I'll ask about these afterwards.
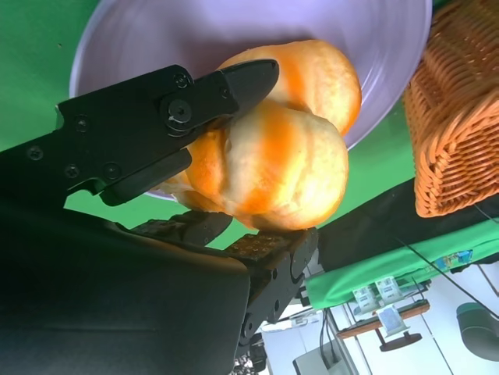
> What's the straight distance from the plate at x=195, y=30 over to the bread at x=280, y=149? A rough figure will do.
roughly 8 cm
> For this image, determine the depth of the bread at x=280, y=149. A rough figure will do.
It's 10 cm away.
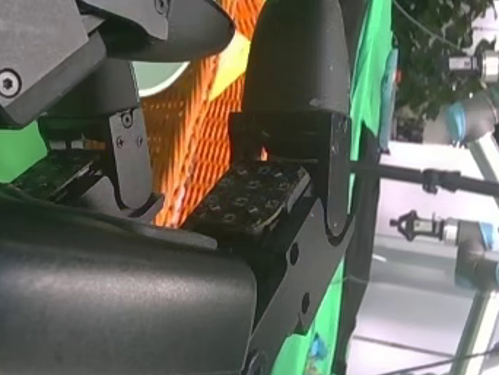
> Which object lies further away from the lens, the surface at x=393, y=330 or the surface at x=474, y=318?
That's the surface at x=393, y=330.
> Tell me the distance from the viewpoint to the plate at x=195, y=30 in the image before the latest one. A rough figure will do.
It's roughly 14 cm from the lens.
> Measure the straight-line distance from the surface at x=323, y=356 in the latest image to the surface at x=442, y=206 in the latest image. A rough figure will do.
approx 80 cm
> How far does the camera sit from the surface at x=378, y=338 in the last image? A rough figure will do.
That's 203 cm.
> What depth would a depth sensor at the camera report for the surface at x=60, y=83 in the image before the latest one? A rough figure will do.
Estimated at 15 cm.
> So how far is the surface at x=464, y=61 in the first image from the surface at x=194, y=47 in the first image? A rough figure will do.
Roughly 13 cm in a straight line.
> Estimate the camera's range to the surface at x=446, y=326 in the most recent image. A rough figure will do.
Somewhere near 199 cm.
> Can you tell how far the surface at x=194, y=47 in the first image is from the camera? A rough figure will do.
Estimated at 15 cm.
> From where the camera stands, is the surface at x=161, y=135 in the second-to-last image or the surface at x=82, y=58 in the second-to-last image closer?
Should be the surface at x=161, y=135 in the second-to-last image.
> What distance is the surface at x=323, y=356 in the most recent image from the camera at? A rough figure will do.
Somewhere near 103 cm.
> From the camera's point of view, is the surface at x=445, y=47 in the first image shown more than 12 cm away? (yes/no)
yes
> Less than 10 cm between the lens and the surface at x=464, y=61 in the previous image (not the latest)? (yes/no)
no
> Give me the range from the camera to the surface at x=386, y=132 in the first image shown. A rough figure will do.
Maybe 29 cm.
